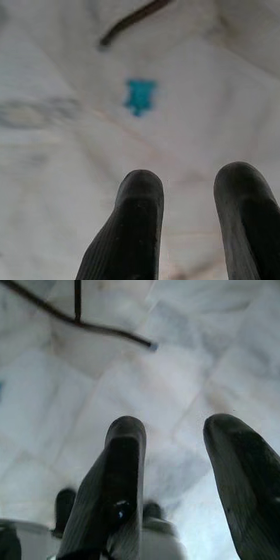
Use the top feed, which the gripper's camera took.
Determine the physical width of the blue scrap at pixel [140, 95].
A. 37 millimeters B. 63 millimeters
B. 63 millimeters
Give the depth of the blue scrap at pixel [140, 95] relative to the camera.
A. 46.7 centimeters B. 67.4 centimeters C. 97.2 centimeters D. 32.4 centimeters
B. 67.4 centimeters
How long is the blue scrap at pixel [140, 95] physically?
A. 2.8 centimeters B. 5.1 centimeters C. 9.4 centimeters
C. 9.4 centimeters
